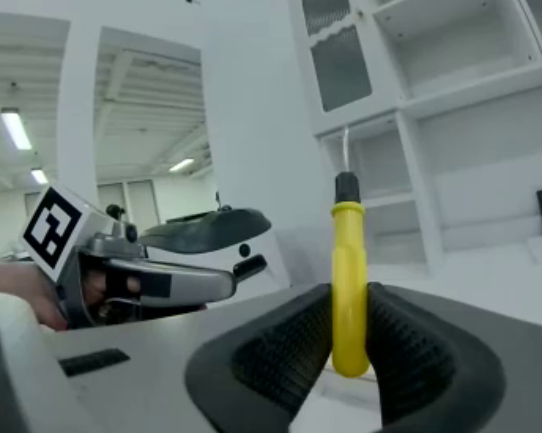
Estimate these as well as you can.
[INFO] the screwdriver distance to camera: 11.2cm
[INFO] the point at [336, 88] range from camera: 65.3cm
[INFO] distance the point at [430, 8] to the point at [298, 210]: 107.0cm
